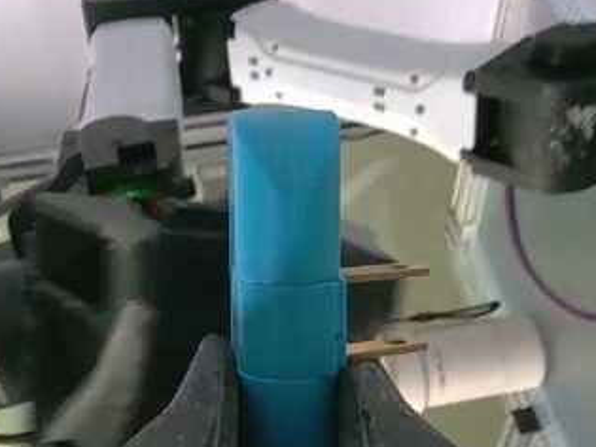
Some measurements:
The distance from the camera to the point at (415, 196) is 102.4 centimetres.
Of the point at (417, 0) and the plug @ (282, 241), the one sitting further away is the point at (417, 0).
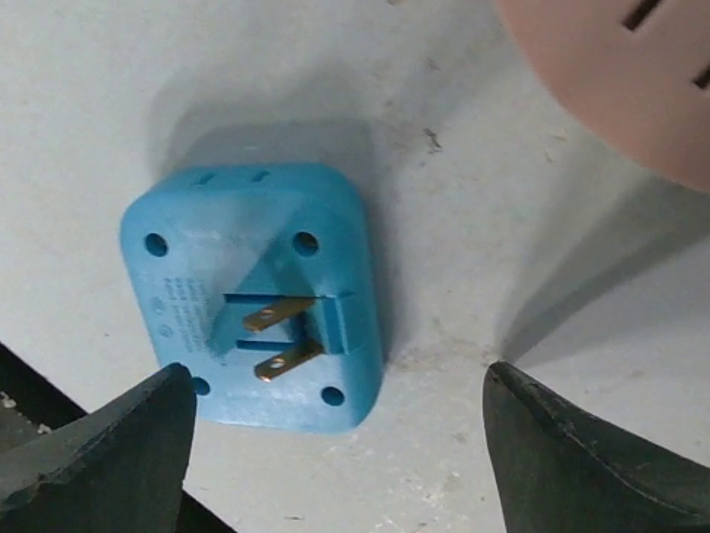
The distance from the camera to the point at (557, 352) is 14.7 centimetres.
Of the point at (303, 383) and the point at (685, 77), the one sitting further away is the point at (303, 383).
